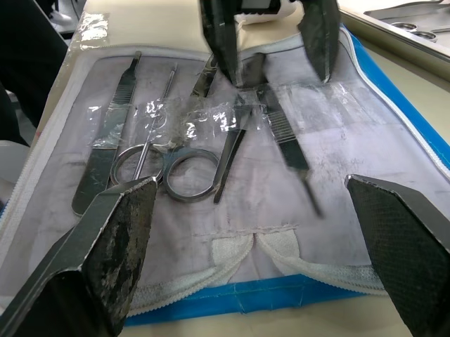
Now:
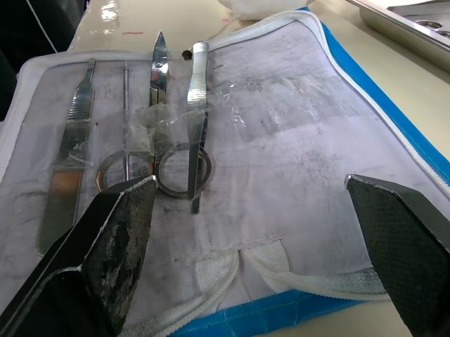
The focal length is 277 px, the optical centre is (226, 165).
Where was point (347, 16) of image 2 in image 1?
hidden
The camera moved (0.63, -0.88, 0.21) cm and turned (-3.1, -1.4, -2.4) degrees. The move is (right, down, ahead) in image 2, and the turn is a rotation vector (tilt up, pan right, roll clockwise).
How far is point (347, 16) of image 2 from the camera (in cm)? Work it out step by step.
Match in image 1: hidden, so can't triangulate
Depth by eye ≈ 21.3 cm
